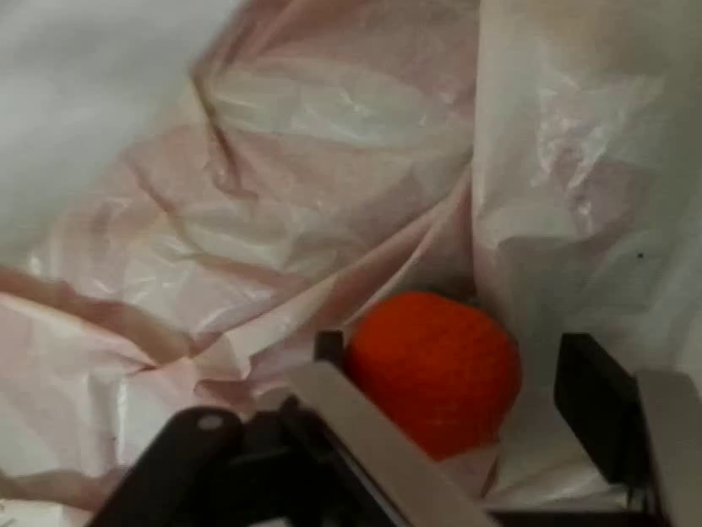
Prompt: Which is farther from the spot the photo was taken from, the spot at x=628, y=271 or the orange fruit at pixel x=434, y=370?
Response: It would be the spot at x=628, y=271.

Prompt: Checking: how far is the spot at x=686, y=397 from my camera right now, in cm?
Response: 12.0 cm.

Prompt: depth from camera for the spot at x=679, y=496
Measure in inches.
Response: Approximately 3.5 in.

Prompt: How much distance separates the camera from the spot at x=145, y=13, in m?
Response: It's about 0.168 m away.

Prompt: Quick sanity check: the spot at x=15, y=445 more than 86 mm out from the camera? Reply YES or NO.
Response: YES

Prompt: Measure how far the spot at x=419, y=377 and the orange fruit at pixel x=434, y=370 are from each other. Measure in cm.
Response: About 0.4 cm.

